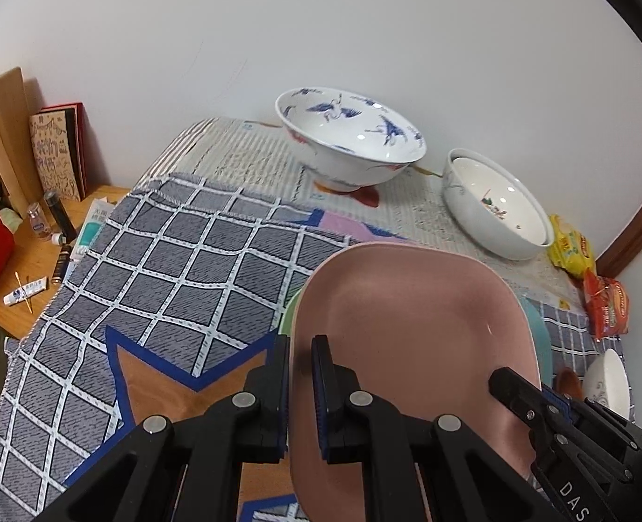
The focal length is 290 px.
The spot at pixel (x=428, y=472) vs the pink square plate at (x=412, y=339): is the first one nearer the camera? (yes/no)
yes

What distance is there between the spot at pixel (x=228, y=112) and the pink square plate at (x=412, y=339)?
around 41.8 cm

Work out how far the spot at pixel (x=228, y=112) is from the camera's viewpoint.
around 39.5 cm

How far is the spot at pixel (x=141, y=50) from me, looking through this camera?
around 30.1 cm

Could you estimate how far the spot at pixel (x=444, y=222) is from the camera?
around 36.2 cm

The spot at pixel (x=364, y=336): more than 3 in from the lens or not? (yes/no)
yes

